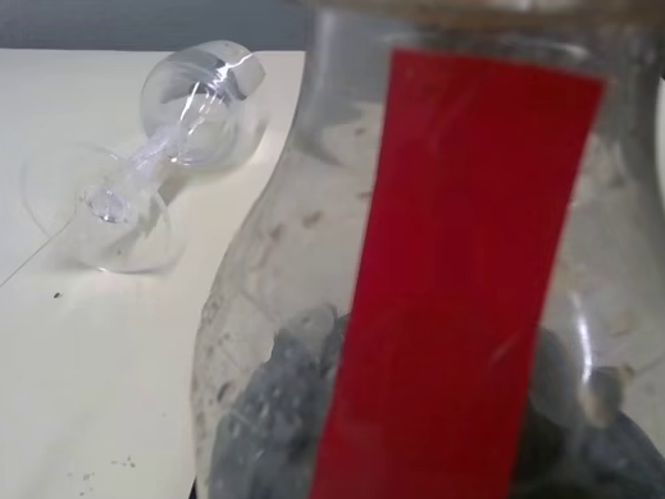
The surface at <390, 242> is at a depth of 4.3 in.
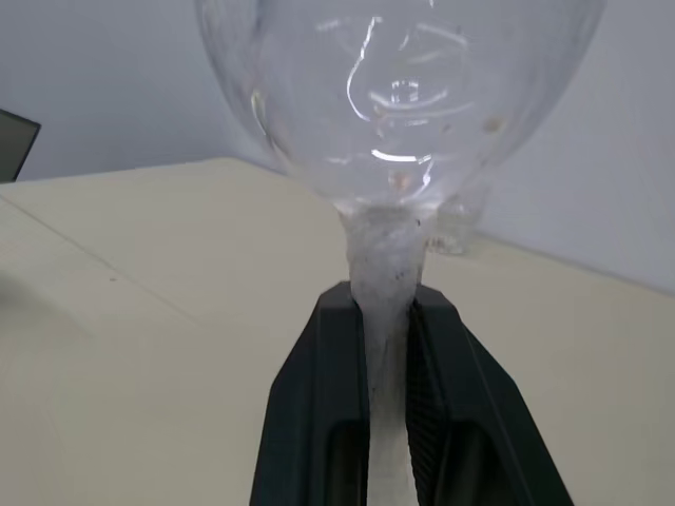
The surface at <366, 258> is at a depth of 3.0 in.
